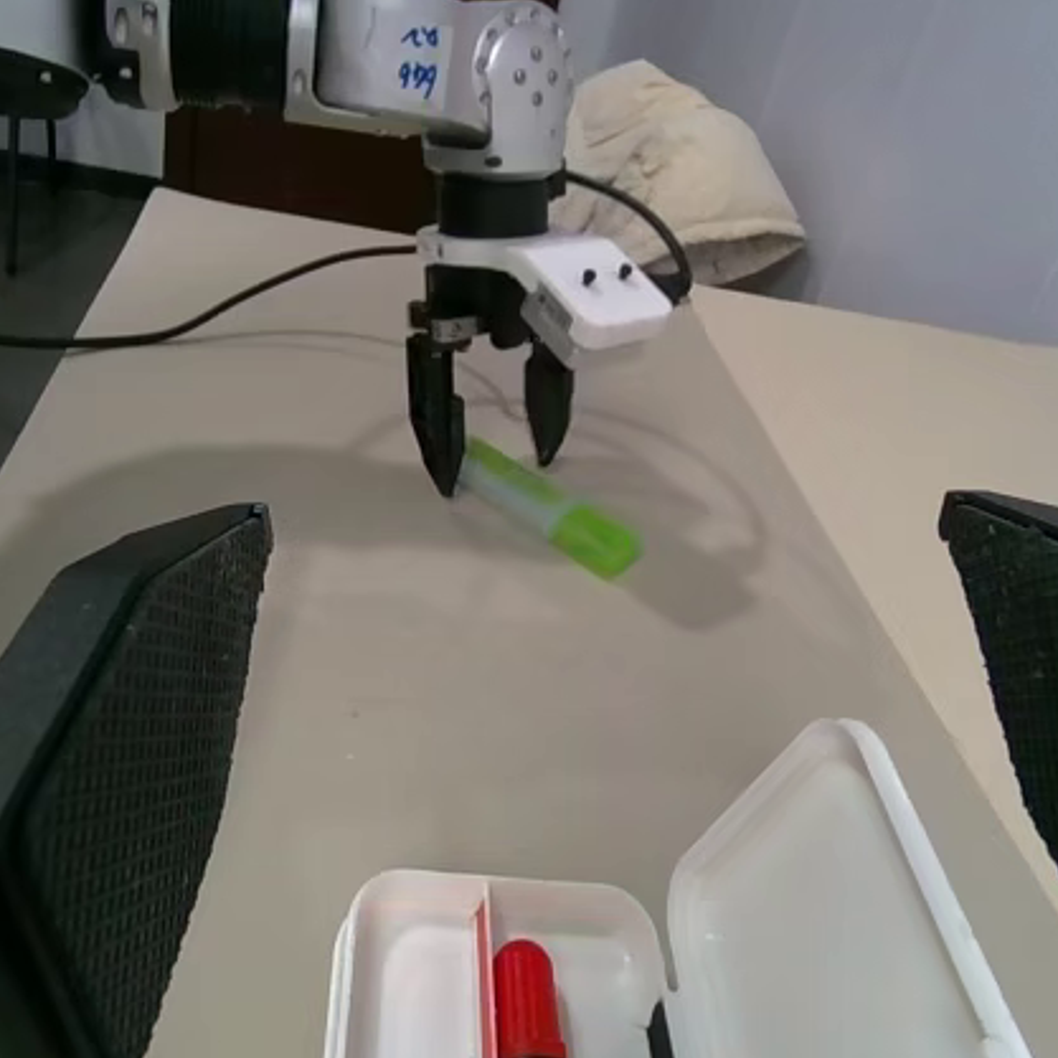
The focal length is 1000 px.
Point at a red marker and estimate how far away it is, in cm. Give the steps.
Location: (523, 975)
Edge pixels: (494, 1014), (555, 1011)
Apparent span = sqrt((555 - 494)**2 + (1014 - 1011)**2) = 61 px
Actual span ~ 1.6 cm
Distance = focal length * actual span / apparent span = 1000 * 1.6 / 61 = 26.2 cm
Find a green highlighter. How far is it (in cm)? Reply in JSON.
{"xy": [579, 531], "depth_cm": 46.2}
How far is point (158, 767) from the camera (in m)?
0.072
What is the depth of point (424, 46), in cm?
34.0
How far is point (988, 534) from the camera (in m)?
0.096
